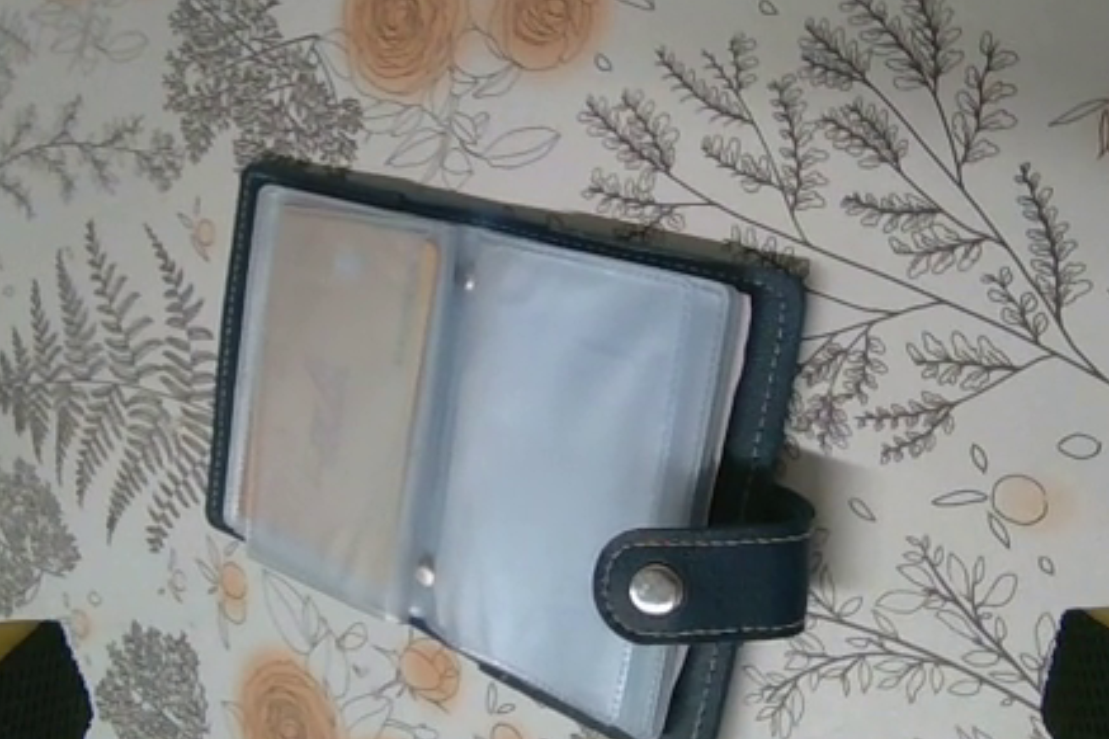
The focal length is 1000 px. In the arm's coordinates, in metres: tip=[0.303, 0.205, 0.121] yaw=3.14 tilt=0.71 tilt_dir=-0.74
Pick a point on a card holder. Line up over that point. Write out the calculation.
Card holder: pixel (483, 410)
Where the gripper would land: (876, 477)
Error right in the image ≈ -0.083 m
Error up in the image ≈ 0.010 m
Image right, in the arm's axes = (cos(yaw), sin(yaw)) = (cos(3.14), sin(3.14)) = (-1.000, 0.002)
Image up, in the arm's axes = (-sin(yaw), cos(yaw)) = (-0.002, -1.000)
Move = error right × image right + error up × image up = -0.083 × (-1.000, 0.002) + 0.010 × (-0.002, -1.000) = (0.083, -0.010) m
Target = tip + move = (0.303, 0.205) + (0.083, -0.010) = (0.386, 0.195) m
Distance to move = √(0.083² + (-0.010)²) = 0.084 m
Lined up to begin with (within 0.02 m)? 0.084 ≥ 0.02, so no
